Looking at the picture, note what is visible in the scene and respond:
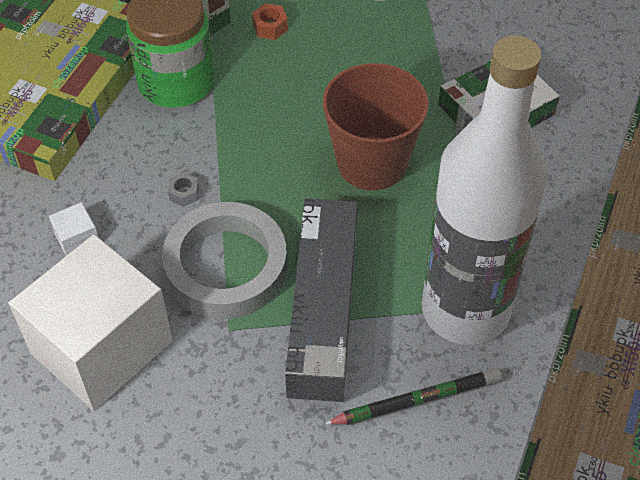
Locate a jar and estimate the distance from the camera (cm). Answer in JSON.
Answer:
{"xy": [170, 50], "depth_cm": 100.1}

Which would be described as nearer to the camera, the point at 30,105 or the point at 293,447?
the point at 293,447

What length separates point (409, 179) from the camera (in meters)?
1.02

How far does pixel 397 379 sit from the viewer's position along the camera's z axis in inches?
35.42

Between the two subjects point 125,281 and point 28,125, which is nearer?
point 125,281

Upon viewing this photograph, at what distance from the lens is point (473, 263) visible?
820 millimetres

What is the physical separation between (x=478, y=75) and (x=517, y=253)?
0.29 meters

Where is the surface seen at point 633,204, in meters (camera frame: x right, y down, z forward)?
(0.592, -0.067, 2.088)

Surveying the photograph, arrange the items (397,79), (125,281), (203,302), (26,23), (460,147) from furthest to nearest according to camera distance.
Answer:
1. (26,23)
2. (397,79)
3. (203,302)
4. (125,281)
5. (460,147)

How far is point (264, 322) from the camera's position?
92.9 cm

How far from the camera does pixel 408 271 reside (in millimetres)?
958

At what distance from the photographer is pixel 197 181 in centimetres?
100.1

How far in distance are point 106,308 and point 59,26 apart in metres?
0.37

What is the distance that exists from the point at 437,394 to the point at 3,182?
44.5 centimetres

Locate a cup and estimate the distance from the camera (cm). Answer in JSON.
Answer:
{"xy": [374, 115], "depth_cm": 102.3}

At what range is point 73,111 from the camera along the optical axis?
3.373ft

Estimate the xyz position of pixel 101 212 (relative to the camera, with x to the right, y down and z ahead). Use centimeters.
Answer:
(-19.7, -2.5, 99.8)

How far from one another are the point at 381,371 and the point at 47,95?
41.4 cm

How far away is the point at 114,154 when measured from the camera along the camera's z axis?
3.401 feet
